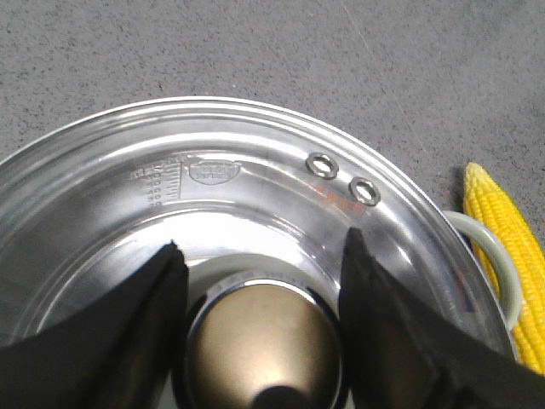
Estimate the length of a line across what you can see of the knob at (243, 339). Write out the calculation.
Physical size ~ 3.7 cm
Opposite edges: (186, 339), (339, 339)
Size in pixels = 339 - 186 = 153 px
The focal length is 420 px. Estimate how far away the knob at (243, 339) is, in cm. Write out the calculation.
Distance from the camera = focal length * physical size / size in pixels = 420 * 3.7 / 153 = 10.2 cm
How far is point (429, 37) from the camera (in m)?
0.48
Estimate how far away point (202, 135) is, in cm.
20.6
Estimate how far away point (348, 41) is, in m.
0.45
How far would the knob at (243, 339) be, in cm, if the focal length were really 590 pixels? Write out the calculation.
Distance from the camera = focal length * physical size / size in pixels = 590 * 3.7 / 153 = 14.3 cm
